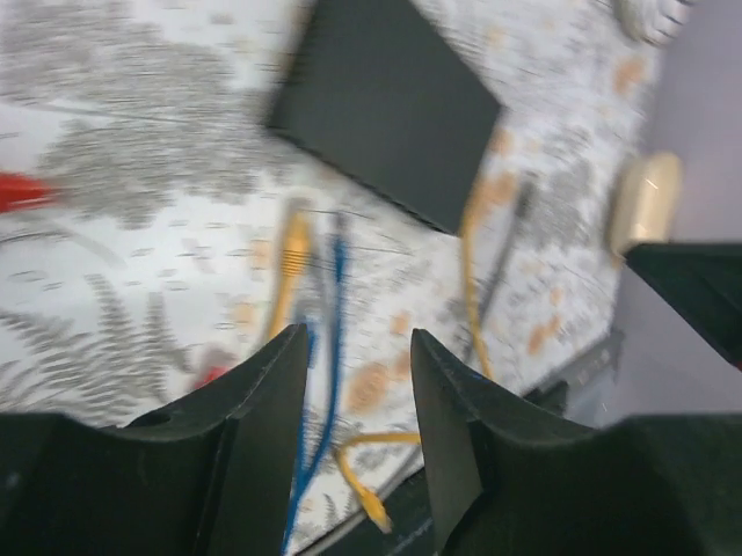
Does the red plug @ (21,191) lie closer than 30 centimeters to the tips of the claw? Yes.
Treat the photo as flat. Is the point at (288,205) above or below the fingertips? Above.
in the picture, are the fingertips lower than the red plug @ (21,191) Yes.
